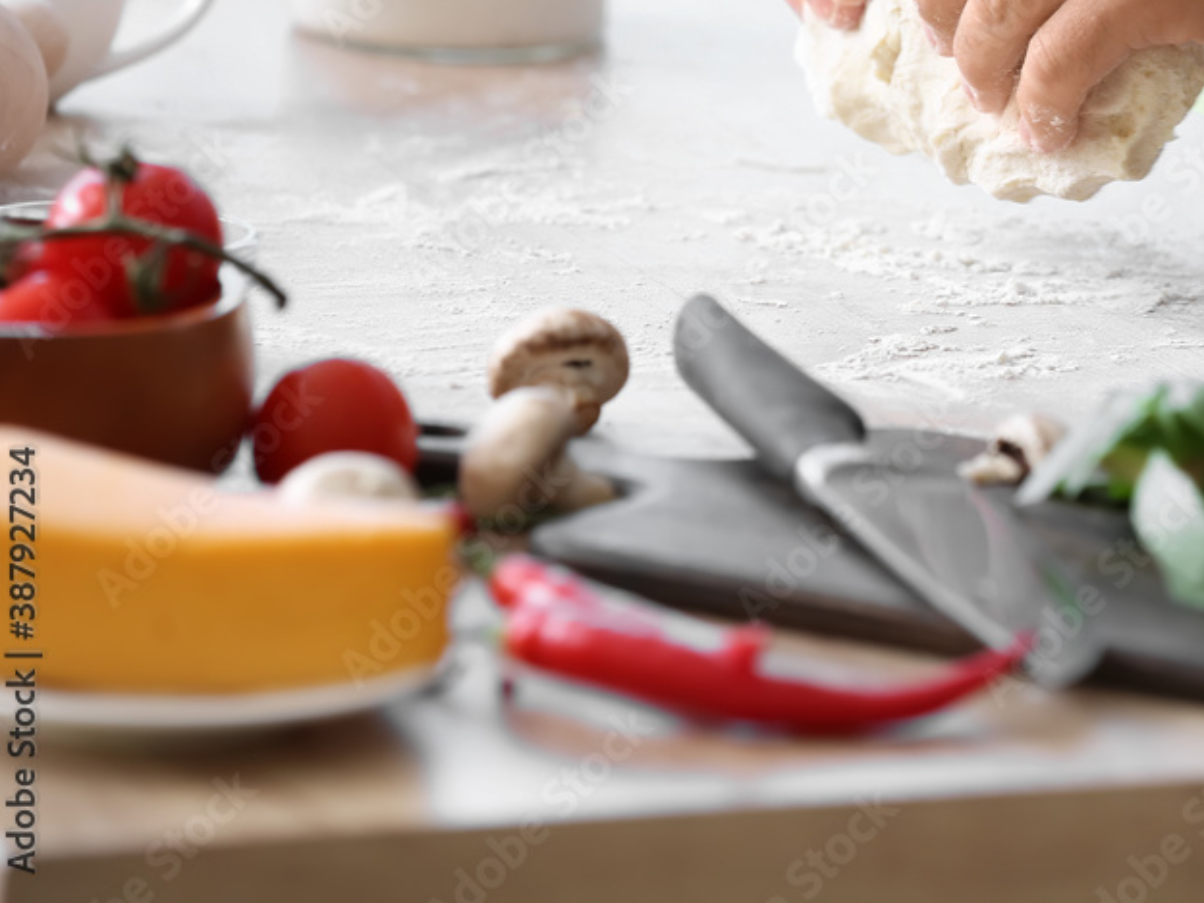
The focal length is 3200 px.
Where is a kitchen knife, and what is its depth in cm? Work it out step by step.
Location: (892, 496)
Endpoints: (676, 319), (1093, 662)
Size in the image = √((1093 − 676)² + (662 − 319)²) = 540 px
Physical size ≈ 13.1 cm
Distance from the camera = focal length × physical size ÷ size in the image = 3200 × 13.1 ÷ 540 = 77.6 cm
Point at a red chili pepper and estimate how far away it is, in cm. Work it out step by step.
Location: (703, 672)
Endpoints: (506, 626), (1012, 668)
Size in the image = √((1012 − 506)² + (668 − 626)²) = 508 px
Physical size ≈ 11.4 cm
Distance from the camera = focal length × physical size ÷ size in the image = 3200 × 11.4 ÷ 508 = 71.8 cm
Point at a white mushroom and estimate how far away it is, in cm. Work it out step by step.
Location: (525, 460)
Endpoints: (481, 523), (572, 394)
Size in the image = √((572 − 481)² + (523 − 394)²) = 158 px
Physical size ≈ 4.0 cm
Distance from the camera = focal length × physical size ÷ size in the image = 3200 × 4.0 ÷ 158 = 81.0 cm
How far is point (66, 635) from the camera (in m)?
0.688
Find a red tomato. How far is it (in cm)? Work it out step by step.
Location: (118, 249)
Endpoints: (47, 224), (218, 261)
Size in the image = √((218 − 47)² + (261 − 224)²) = 175 px
Physical size ≈ 4.4 cm
Distance from the camera = focal length × physical size ÷ size in the image = 3200 × 4.4 ÷ 175 = 80.5 cm
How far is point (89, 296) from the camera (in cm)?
78.1
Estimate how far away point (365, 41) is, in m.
1.423
